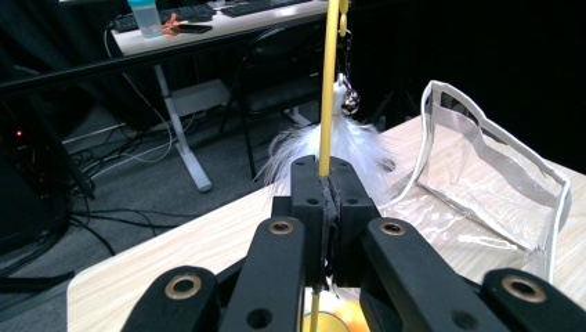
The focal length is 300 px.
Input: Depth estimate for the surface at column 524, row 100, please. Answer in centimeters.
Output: 102.5 cm
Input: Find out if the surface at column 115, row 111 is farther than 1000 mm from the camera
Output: yes
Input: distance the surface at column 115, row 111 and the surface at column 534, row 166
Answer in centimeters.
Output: 212.5 cm
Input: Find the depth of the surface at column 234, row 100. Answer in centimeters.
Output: 137.8 cm
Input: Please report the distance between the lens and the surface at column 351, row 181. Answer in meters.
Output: 0.093 m
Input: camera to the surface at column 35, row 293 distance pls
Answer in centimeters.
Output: 111.3 cm
